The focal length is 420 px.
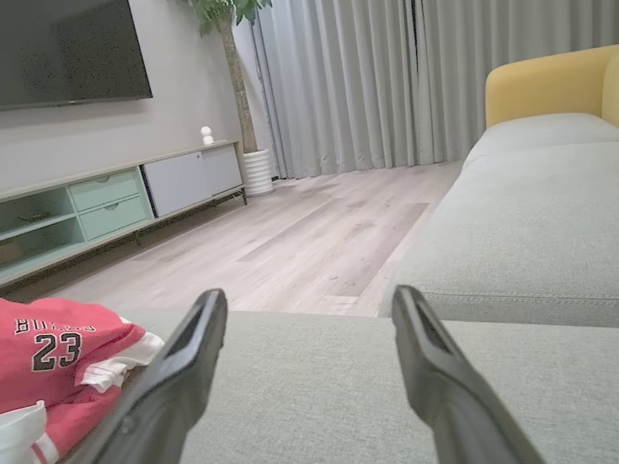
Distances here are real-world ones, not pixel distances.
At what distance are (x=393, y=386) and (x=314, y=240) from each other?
170.9 centimetres

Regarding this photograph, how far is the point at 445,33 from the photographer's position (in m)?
3.270

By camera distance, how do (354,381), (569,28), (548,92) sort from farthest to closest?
(569,28)
(548,92)
(354,381)

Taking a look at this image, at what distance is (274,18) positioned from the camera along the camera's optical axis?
3.782 m

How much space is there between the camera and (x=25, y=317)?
1.109ft

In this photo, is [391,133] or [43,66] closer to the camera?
[43,66]

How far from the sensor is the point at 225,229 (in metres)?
2.560

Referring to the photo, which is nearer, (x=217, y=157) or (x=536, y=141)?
(x=536, y=141)

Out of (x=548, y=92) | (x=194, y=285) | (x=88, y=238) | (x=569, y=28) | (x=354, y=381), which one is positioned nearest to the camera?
(x=354, y=381)

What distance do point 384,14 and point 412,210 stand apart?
1.977 m

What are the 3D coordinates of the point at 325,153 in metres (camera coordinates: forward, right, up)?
(3.964, 0.149, 0.726)

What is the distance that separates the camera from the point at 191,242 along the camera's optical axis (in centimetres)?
241.2

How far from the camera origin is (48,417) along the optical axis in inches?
12.15

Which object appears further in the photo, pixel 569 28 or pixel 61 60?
pixel 569 28

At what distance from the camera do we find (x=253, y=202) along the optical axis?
10.603ft

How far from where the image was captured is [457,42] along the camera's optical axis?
325.0 centimetres

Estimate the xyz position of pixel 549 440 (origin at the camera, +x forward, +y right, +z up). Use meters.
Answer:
(0.241, 0.146, -0.127)

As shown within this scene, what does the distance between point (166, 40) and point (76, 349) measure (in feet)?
10.311

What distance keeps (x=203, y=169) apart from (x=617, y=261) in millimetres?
2542

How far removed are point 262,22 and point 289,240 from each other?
259.0cm

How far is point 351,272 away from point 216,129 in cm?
230.1

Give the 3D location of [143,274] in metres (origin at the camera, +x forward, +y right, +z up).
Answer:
(1.960, -0.791, -0.205)

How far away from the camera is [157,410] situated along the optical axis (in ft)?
0.236
